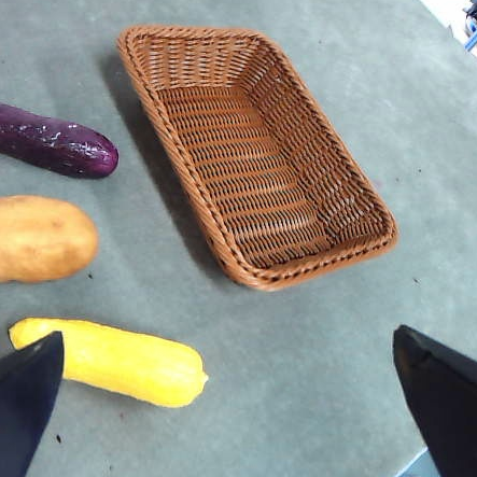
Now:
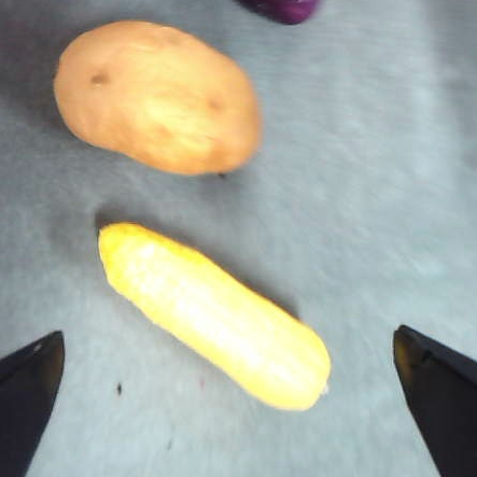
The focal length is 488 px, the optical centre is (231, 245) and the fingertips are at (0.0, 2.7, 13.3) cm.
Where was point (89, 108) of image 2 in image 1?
out of view
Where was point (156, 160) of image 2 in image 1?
[33, 272]
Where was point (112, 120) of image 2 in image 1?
out of view
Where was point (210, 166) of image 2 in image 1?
[70, 263]
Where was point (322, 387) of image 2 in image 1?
[202, 375]
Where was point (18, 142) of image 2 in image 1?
out of view
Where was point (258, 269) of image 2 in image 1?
[138, 326]
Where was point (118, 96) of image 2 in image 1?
out of view
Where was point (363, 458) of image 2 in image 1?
[271, 432]
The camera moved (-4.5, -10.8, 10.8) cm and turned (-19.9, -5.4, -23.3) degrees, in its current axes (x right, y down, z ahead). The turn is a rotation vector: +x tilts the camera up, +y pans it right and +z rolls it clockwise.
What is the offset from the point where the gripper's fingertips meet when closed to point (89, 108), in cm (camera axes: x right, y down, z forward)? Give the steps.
Match in image 1: out of view, so can't triangulate
Depth ≈ 20.4 cm
Right of the camera = (x - centre x) · depth / focal length = (89 - 231) · 20.4 / 488 = -5.9 cm
Down from the camera = (y - centre y) · depth / focal length = (108 - 245) · 20.4 / 488 = -5.7 cm
Offset = (right, down, depth) - fingertips = (-5.9, -5.7, 20.4) - (0.0, 2.7, 13.3) = (-5.9, -8.4, 7.1) cm
Between the fingers? no
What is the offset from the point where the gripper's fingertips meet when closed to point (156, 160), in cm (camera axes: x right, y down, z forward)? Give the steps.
Match in image 1: (33, 272)
Lens distortion: small
Without the rotation = (33, 272) rotated by (19.9, 5.4, 23.3) degrees = (113, 29)
Disparity in y = 29 - 160 = -131 px
Pixels from centre = 29 - 245 = -216 px
Depth = (focal length · move down - pixels from centre · move ahead) / disparity = (488 · (-10.8) - (-216) · 10.8) / (-131) = (-5270.4 - (-2332.8)) / (-131) = -2937.6 / (-131) = 22.4 cm
Right of the camera = (x - centre x) · depth / focal length = (156 - 231) · 22.4 / 488 = -3.4 cm
Down from the camera = (y - centre y) · depth / focal length = (160 - 245) · 22.4 / 488 = -3.9 cm
Offset = (right, down, depth) - fingertips = (-3.4, -3.9, 22.4) - (0.0, 2.7, 13.3) = (-3.4, -6.6, 9.1) cm
Between the fingers? no
